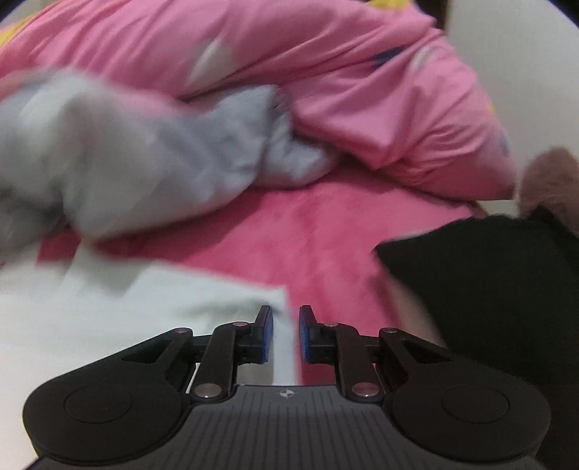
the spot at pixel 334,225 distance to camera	24.3cm.
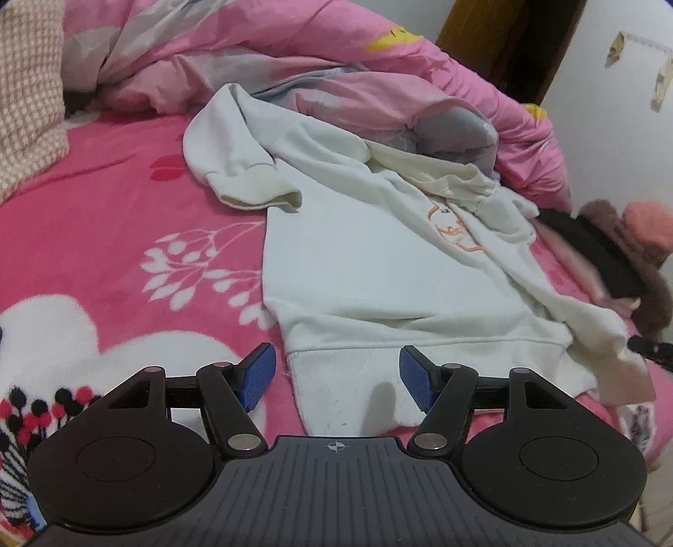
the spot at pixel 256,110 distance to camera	37.7cm.
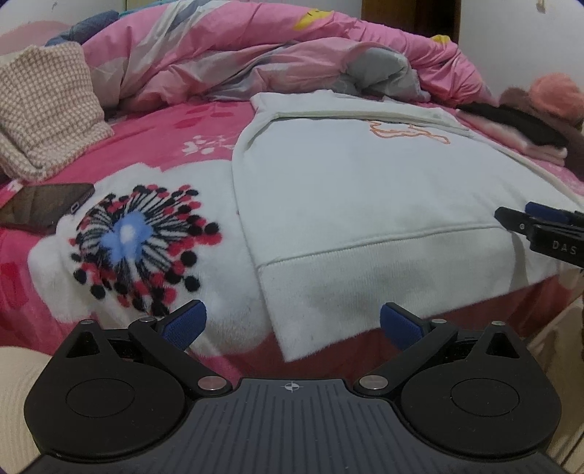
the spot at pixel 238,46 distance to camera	51.7cm.
